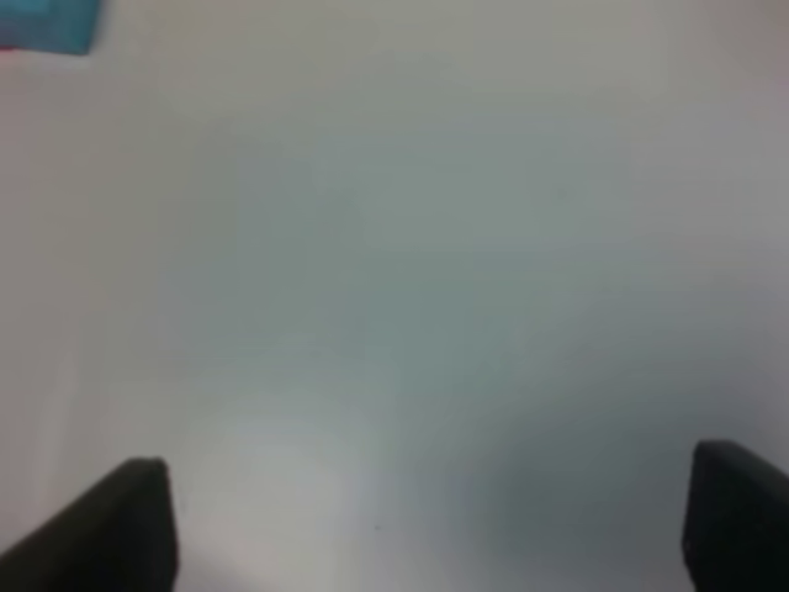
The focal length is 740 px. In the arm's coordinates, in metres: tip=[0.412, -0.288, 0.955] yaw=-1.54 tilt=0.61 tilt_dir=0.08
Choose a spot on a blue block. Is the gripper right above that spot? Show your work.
Blue block: pixel (42, 25)
Where the gripper would land: (419, 476)
Gap right in the image ≈ -0.170 m
Gap up in the image ≈ 0.204 m
Image right, in the arm's axes = (cos(yaw), sin(yaw)) = (cos(-1.54), sin(-1.54)) = (0.031, -1.000)
Image up, in the arm's axes = (-sin(yaw), cos(yaw)) = (1.000, 0.031)
Move = gap right × image right + gap up × image up = -0.170 × (0.031, -1.000) + 0.204 × (1.000, 0.031) = (0.199, 0.176) m
New position = tip + move = (0.412, -0.288) + (0.199, 0.176) = (0.611, -0.112) m
Distance to move = √(0.199² + 0.176²) = 0.266 m
Lined up (within 0.02 m)? 0.266 ≥ 0.02, so no
